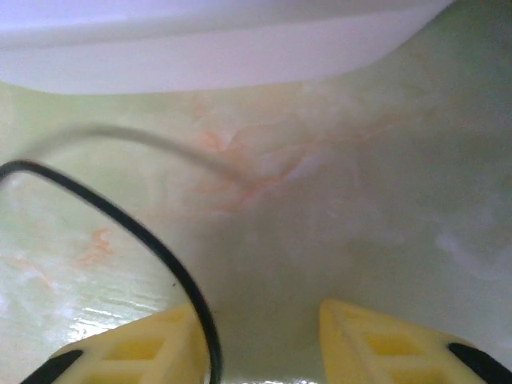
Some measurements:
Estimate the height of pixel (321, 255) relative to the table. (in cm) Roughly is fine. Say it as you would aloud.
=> Zero centimetres
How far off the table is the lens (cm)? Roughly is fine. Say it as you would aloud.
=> Nine centimetres
